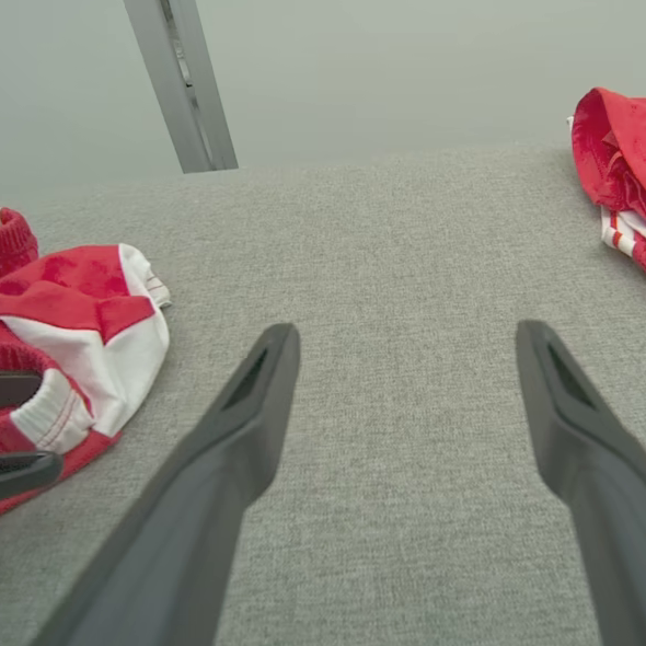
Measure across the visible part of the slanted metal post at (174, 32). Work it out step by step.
Physical size ≈ 8.0 cm
Edges: (138, 42), (201, 25)
Size in pixels = √((201 - 138)² + (42 - 25)²) = 65 px
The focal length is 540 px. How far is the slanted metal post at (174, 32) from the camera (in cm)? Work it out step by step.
Depth = focal length × physical size / size in pixels = 540 × 8.0 / 65 = 66.5 cm
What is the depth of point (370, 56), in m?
0.671
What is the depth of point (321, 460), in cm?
19.5
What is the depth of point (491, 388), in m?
0.215
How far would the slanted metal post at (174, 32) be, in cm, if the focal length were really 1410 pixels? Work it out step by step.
Depth = focal length × physical size / size in pixels = 1410 × 8.0 / 65 = 173.5 cm
